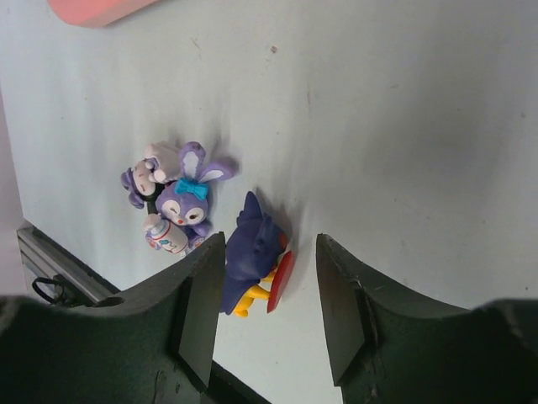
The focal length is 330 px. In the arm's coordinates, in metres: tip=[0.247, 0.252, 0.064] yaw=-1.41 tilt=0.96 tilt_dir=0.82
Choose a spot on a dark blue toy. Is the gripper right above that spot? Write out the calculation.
Dark blue toy: pixel (253, 262)
Where the gripper would land: (326, 222)
Gap right in the image: about -0.026 m
Gap up in the image: about -0.020 m
Image right, in the arm's axes = (cos(yaw), sin(yaw)) = (cos(-1.41), sin(-1.41)) = (0.160, -0.987)
Image up, in the arm's axes = (-sin(yaw), cos(yaw)) = (0.987, 0.160)
Move = gap right * image right + gap up * image up = -0.026 * (0.160, -0.987) + (-0.020) * (0.987, 0.160) = (-0.024, 0.022) m
New position = tip + move = (0.247, 0.252) + (-0.024, 0.022) = (0.223, 0.274) m
Length of the move = sqrt((-0.024)^2 + 0.022^2) = 0.033 m
Lined up (within 0.02 m)? 0.033 >= 0.02, so no
